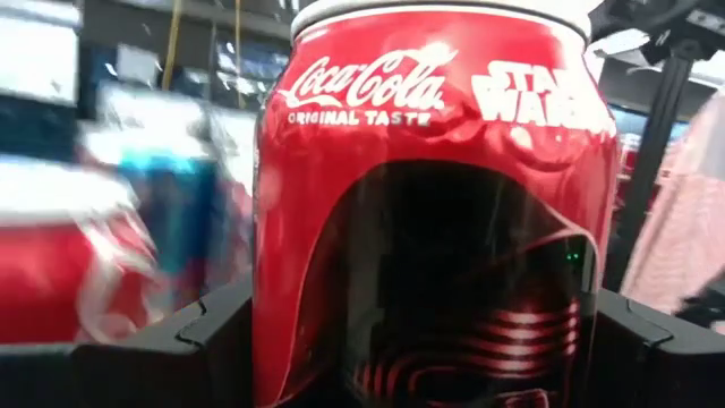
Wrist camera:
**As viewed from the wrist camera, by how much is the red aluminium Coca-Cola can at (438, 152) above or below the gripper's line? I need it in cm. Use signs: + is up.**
4.4

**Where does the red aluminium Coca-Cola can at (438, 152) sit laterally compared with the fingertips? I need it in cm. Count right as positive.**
0.1

